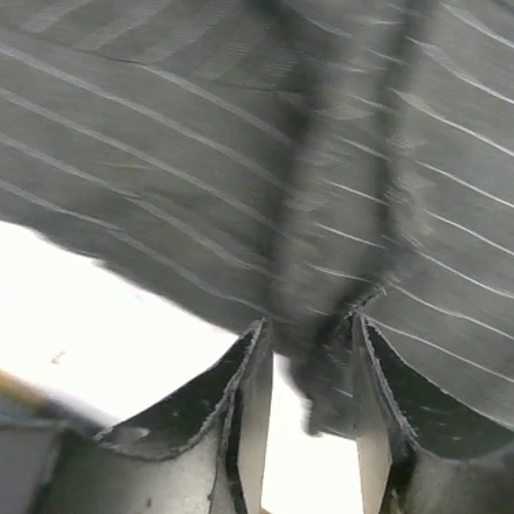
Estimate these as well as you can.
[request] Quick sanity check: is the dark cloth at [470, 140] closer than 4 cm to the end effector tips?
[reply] No.
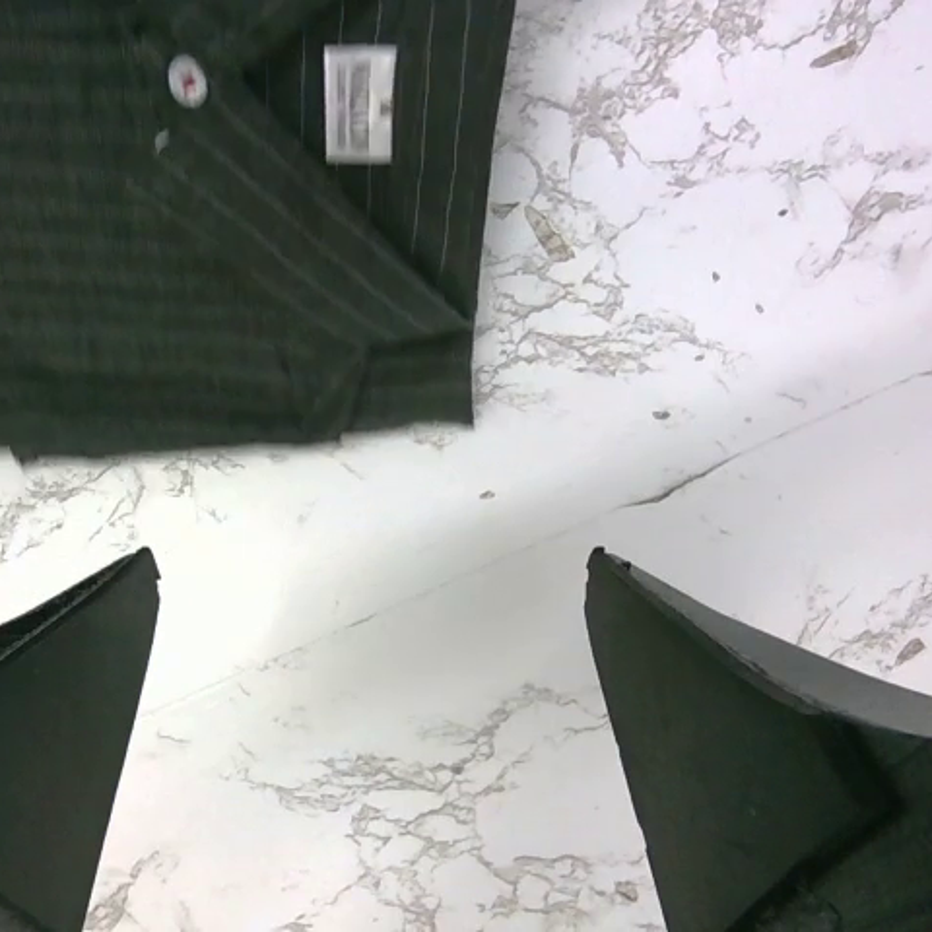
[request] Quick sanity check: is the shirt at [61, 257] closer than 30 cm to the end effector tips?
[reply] Yes.
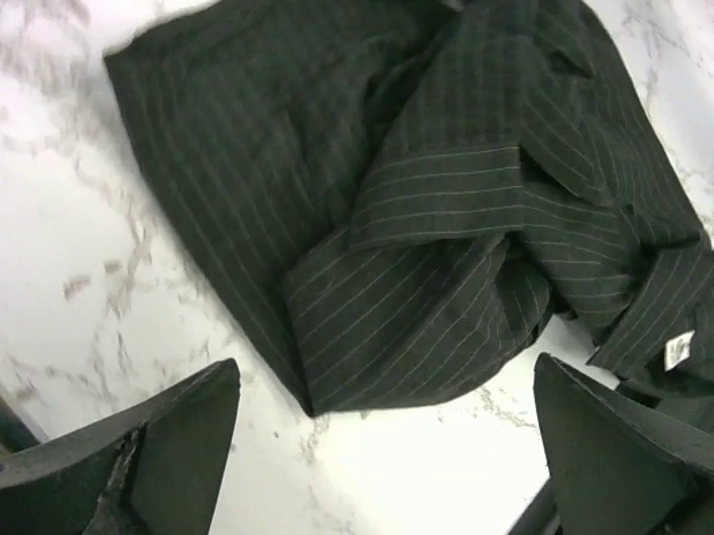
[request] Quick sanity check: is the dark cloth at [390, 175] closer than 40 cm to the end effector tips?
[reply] Yes.
